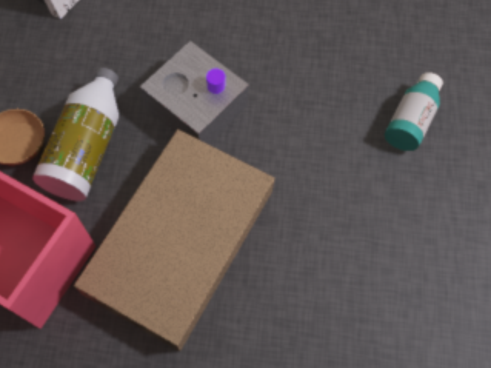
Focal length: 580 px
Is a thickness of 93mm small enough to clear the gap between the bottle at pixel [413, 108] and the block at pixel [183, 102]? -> Yes
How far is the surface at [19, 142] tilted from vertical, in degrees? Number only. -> 90
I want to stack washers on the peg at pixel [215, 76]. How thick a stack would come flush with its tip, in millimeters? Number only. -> 21
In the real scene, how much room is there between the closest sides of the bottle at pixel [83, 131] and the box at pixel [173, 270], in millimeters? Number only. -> 56
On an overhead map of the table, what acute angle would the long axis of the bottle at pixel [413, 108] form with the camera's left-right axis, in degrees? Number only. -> 62
